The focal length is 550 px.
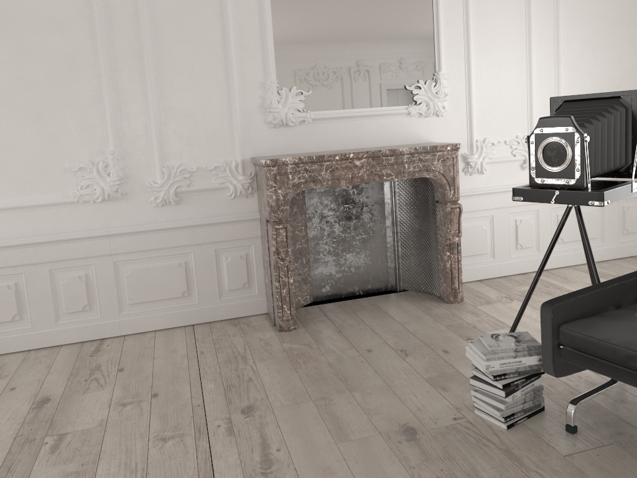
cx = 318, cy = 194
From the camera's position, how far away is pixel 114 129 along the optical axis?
12.8 ft

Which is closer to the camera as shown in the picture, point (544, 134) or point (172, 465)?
point (172, 465)

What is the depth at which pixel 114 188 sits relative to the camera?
12.9ft

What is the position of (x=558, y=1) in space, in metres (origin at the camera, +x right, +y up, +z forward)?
(2.07, 1.67, 4.74)

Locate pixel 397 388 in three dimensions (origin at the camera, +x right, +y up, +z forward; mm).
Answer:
(432, -1054, 2994)

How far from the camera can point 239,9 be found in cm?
407

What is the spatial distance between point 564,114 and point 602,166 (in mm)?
374

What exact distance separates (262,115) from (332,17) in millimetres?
944

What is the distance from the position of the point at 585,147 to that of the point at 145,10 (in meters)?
2.99

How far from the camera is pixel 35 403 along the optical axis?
3.12 metres

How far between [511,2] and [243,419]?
3901mm

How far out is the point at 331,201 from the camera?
4.53m

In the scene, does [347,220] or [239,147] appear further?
[347,220]

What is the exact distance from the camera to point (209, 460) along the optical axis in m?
2.46

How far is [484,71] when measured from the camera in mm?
4658

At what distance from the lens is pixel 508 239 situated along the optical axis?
4.87m

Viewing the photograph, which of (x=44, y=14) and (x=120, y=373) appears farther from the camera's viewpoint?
(x=44, y=14)

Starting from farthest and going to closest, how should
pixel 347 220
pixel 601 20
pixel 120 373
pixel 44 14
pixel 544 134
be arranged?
pixel 601 20
pixel 347 220
pixel 44 14
pixel 120 373
pixel 544 134

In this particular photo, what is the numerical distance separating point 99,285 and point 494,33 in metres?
3.74

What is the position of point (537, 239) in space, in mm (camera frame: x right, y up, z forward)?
(1979, -406, 4964)

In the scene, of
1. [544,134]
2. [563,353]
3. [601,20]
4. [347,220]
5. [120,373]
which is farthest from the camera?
[601,20]

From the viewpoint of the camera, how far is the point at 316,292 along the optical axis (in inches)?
180

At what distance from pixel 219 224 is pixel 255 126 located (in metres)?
0.80
